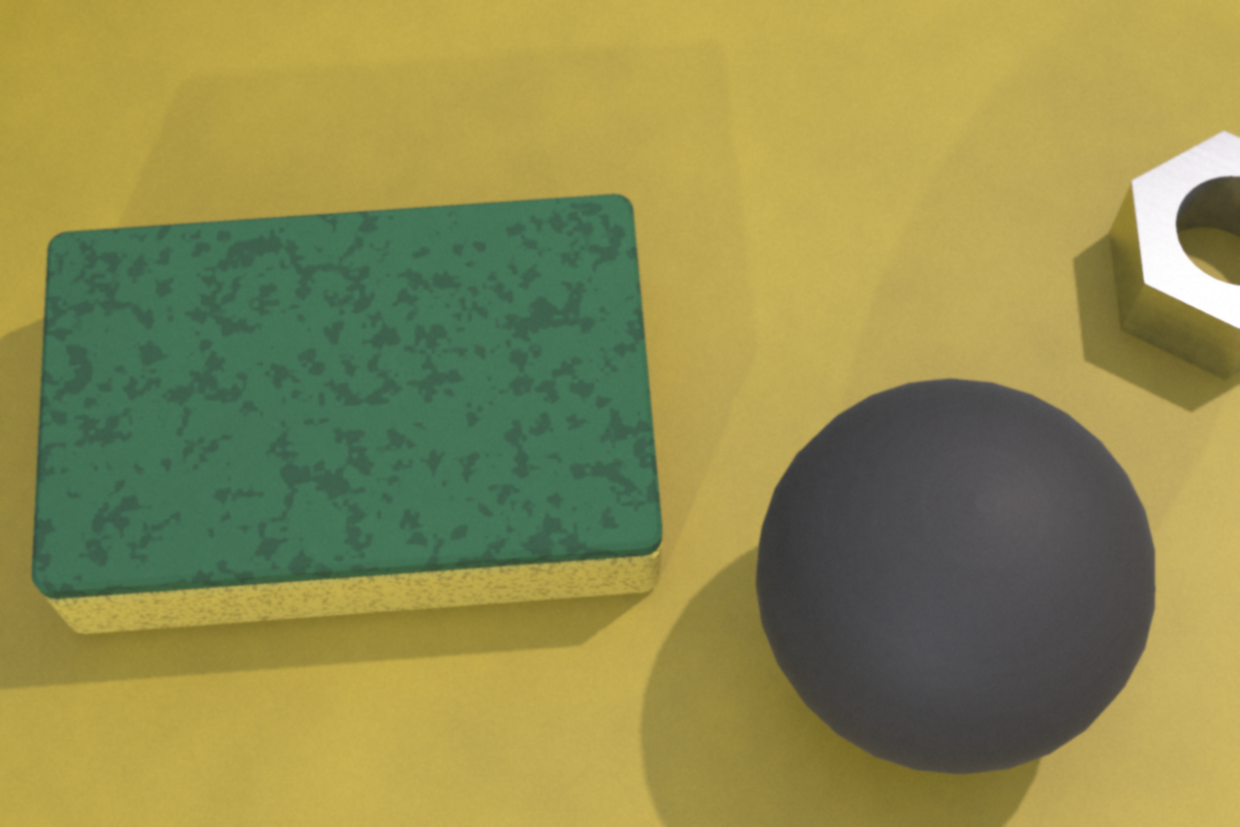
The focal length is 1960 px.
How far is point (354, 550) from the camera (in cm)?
34.1
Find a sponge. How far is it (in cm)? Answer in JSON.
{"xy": [345, 414], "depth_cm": 35.1}
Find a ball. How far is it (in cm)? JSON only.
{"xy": [956, 576], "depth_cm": 29.9}
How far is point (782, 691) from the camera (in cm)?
35.8
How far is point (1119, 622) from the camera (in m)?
0.307
